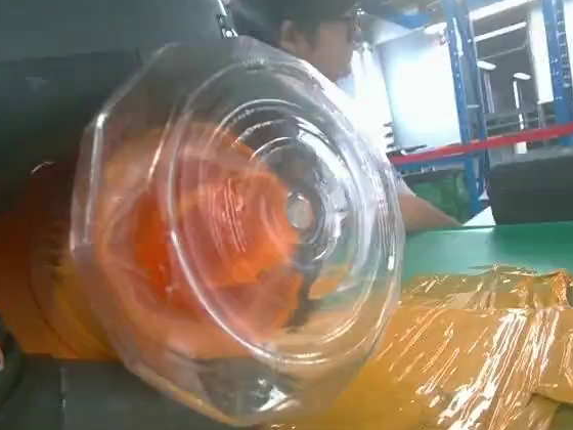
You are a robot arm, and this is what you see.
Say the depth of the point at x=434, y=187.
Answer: Its depth is about 2.58 metres.
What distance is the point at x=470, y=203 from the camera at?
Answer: It's roughly 2.41 metres from the lens.
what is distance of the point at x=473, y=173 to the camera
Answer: It's roughly 2.38 metres from the lens.
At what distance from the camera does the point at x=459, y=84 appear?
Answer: Roughly 2.29 metres from the viewpoint.
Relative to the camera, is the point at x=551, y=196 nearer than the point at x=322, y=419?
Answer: No.
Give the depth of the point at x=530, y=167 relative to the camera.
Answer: Its depth is about 0.62 metres.
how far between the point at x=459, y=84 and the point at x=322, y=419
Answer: roughly 2.40 metres
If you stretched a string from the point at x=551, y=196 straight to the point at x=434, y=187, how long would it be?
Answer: Estimated: 2.04 metres.
